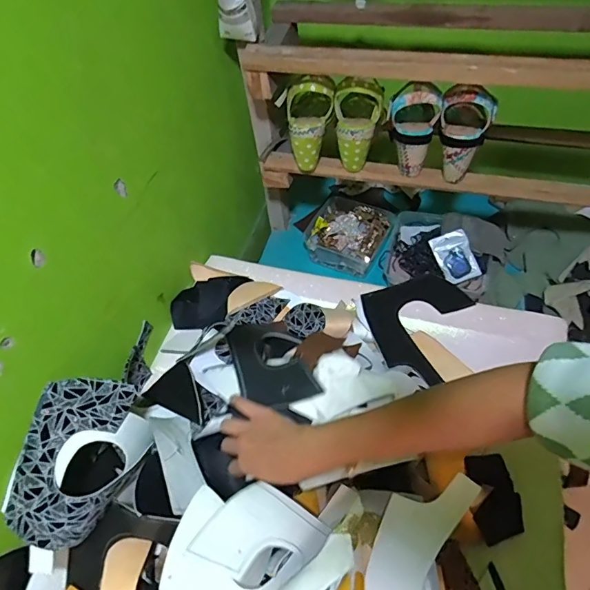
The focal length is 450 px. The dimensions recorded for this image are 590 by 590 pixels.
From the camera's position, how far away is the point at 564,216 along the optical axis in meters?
0.923

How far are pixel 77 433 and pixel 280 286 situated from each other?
1.311 ft

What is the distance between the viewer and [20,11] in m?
0.392

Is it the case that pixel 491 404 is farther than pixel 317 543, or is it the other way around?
pixel 317 543

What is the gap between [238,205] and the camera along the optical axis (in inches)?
37.20

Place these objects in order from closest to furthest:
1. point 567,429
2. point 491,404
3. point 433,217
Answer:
point 567,429, point 491,404, point 433,217

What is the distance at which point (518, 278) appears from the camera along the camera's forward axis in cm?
91.3

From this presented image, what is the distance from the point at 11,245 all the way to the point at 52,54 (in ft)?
0.612

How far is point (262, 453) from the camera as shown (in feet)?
1.578

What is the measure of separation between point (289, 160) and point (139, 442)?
55.2cm

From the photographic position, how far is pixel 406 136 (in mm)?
708

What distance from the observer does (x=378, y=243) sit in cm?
95.5

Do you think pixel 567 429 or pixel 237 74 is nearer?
pixel 567 429

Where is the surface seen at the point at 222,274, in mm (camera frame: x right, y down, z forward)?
(-128, -36, 800)

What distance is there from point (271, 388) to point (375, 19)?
0.608 meters

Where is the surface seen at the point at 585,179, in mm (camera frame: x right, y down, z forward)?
(670, -266, 1041)

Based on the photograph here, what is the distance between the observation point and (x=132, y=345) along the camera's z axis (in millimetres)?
652

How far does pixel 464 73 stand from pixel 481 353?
0.403m

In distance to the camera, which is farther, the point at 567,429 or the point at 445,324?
the point at 445,324

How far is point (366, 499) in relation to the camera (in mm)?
539

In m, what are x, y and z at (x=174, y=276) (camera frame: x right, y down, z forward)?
(-0.201, -0.030, 0.753)

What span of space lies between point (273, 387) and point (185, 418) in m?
0.141

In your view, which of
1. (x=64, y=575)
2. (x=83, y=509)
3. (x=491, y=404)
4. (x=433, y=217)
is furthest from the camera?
(x=433, y=217)
